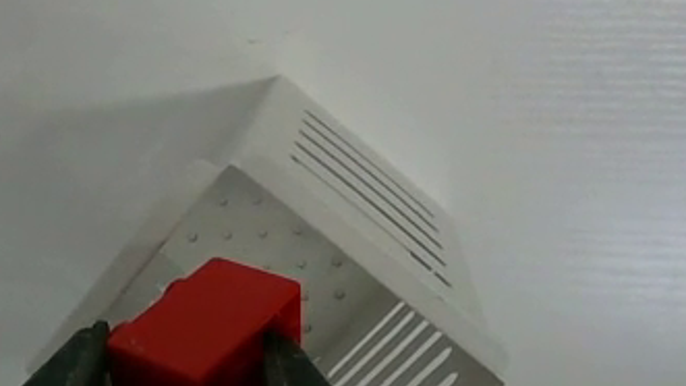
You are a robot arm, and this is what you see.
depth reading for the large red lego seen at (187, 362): 0.131 m
